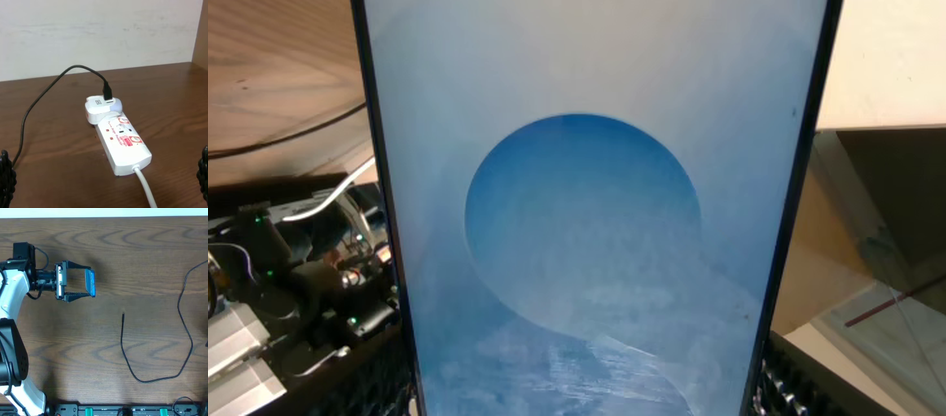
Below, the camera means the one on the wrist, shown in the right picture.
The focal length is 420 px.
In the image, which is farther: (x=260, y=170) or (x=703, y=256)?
(x=260, y=170)

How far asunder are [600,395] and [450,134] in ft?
0.205

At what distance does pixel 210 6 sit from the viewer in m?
0.206

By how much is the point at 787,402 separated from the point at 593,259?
0.044 m

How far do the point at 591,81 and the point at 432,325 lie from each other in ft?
0.186

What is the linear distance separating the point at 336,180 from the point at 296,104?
27.2 centimetres

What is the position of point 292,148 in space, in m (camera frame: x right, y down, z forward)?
(-0.289, -0.061, 0.429)

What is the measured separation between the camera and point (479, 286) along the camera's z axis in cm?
8.0

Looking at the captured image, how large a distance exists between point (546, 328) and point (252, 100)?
33.3 centimetres

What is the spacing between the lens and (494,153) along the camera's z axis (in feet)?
0.233

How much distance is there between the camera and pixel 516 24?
0.206 ft

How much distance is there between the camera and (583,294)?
8.1 centimetres

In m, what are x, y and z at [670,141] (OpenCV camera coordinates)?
(0.016, -0.011, 0.069)

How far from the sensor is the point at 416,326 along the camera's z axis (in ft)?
0.279

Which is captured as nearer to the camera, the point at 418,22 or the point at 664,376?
the point at 418,22

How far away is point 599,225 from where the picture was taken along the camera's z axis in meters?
0.075

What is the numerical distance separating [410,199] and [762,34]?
6.4cm

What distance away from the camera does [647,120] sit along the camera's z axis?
0.068m

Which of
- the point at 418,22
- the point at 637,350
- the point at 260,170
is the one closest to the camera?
the point at 418,22

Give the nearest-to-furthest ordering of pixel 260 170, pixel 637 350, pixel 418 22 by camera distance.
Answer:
pixel 418 22 < pixel 637 350 < pixel 260 170

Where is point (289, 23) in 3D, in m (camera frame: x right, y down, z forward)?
(-0.173, -0.111, 0.252)

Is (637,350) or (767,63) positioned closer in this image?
(767,63)

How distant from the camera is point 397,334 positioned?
87mm
